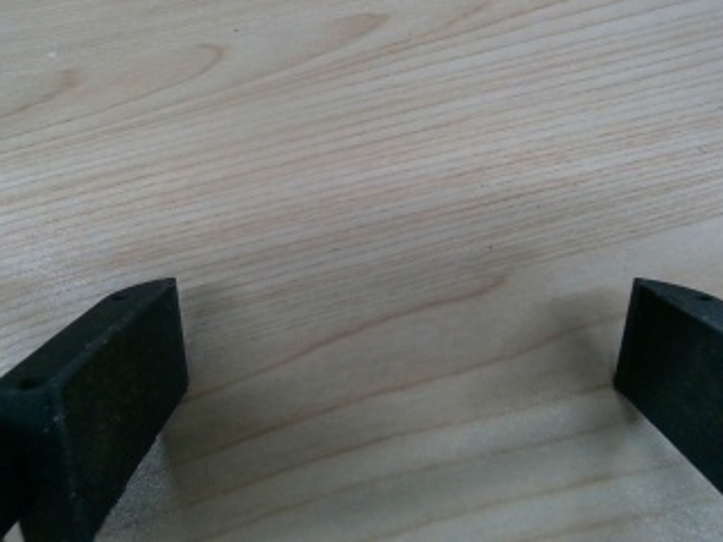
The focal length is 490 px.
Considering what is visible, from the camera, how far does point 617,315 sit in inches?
5.23

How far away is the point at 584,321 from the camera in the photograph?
13.1cm

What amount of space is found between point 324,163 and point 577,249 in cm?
7.6

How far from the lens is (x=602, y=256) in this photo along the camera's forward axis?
137mm

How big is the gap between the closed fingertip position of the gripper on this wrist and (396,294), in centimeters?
1.9

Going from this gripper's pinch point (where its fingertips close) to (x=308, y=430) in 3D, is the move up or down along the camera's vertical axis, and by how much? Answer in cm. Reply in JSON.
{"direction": "down", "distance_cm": 3.2}

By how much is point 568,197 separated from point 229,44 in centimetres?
11.7

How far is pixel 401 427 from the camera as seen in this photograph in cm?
12.2

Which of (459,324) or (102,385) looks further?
(459,324)

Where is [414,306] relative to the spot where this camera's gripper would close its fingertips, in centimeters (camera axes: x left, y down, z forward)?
(-0.7, 0.2, 1.8)

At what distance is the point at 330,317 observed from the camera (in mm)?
130

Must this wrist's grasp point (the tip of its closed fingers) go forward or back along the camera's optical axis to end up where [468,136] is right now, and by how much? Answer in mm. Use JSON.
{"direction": "forward", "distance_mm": 36}

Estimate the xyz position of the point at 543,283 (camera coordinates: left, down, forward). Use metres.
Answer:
(-0.049, 0.003, 0.135)

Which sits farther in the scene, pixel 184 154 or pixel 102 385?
pixel 184 154

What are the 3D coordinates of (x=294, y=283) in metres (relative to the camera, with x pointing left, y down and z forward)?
(0.018, 0.003, 0.133)

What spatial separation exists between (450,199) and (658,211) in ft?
0.197

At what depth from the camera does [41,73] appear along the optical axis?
0.153 metres

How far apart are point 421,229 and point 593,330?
2.08 inches

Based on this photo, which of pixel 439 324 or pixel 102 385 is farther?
pixel 439 324

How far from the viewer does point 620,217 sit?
141mm

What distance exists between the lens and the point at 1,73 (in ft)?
0.499

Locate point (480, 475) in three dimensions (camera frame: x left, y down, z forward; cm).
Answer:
(-2.9, 4.9, 11.9)

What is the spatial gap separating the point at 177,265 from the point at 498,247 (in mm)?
89

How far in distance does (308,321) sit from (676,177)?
0.116m

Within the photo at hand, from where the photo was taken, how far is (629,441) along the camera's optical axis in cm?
12.2
